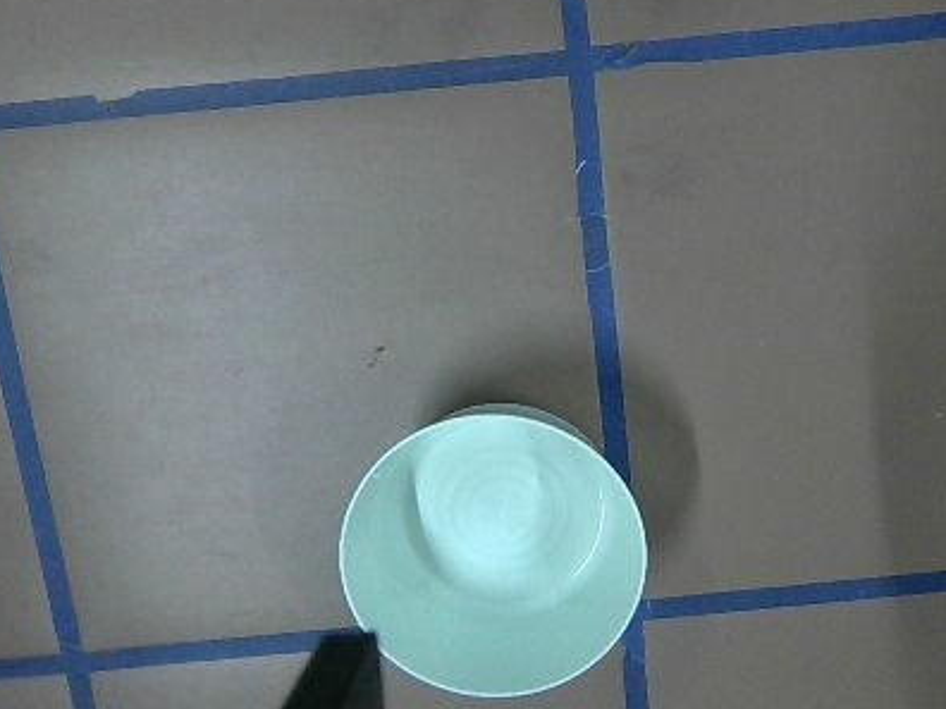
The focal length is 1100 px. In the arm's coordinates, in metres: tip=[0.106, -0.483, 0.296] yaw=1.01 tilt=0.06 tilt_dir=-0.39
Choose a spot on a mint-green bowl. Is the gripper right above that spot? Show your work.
Mint-green bowl: at (490, 538)
Spot straight below the gripper: (656, 286)
Error right in the picture ≈ -0.072 m
Error up in the picture ≈ -0.110 m
Picture right, in the arm's axes = (cos(yaw), sin(yaw)) = (cos(1.01), sin(1.01)) = (0.532, 0.847)
Picture up, in the arm's axes = (-sin(yaw), cos(yaw)) = (-0.847, 0.532)
Move = error right * picture right + error up * picture up = -0.072 * (0.532, 0.847) + (-0.110) * (-0.847, 0.532) = (0.055, -0.120) m
New position = tip + move = (0.106, -0.483) + (0.055, -0.120) = (0.161, -0.603) m
Length of the move = sqrt(0.055^2 + (-0.120)^2) = 0.132 m
Lined up (within 0.02 m)? 0.132 >= 0.02, so no
